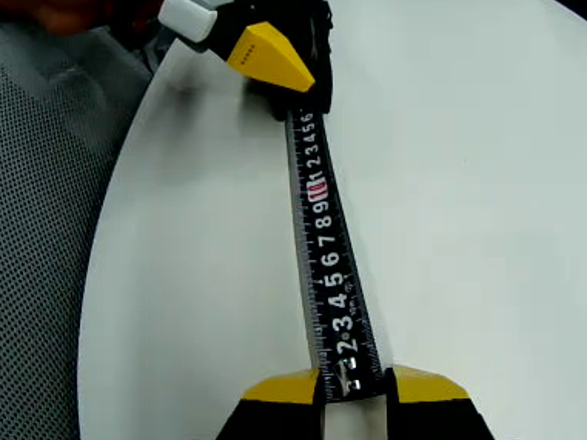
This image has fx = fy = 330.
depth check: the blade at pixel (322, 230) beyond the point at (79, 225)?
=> no
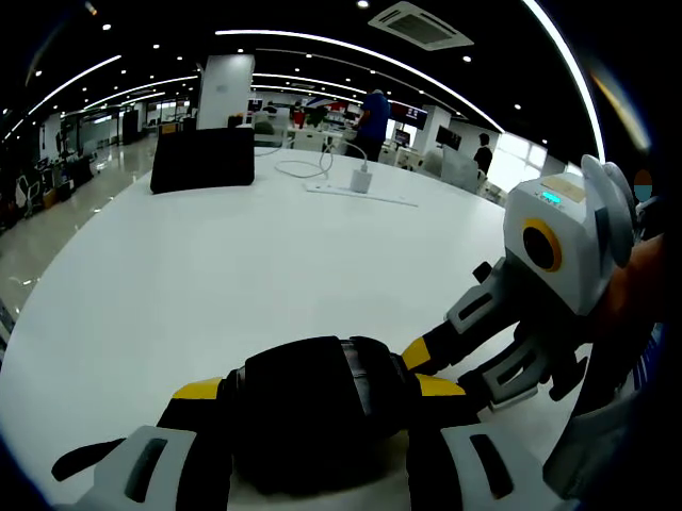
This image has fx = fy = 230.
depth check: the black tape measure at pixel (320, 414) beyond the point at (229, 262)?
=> no
